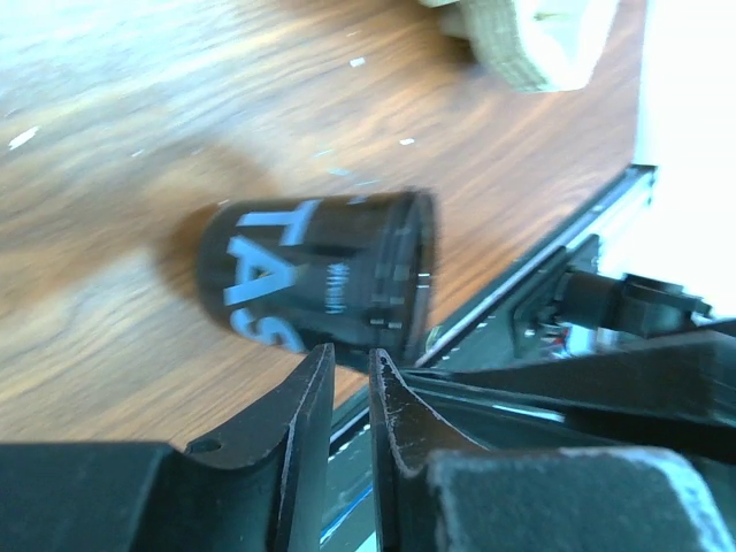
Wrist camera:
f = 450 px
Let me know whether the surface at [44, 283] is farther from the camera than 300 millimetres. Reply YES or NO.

NO

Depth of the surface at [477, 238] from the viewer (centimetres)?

40.1 centimetres, roughly.

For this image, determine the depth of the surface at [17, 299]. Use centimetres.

About 18.3 centimetres.

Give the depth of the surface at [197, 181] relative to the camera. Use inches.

That's 8.7 inches.

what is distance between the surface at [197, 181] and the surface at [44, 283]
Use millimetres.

80 millimetres or so.

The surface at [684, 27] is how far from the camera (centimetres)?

55.3 centimetres.

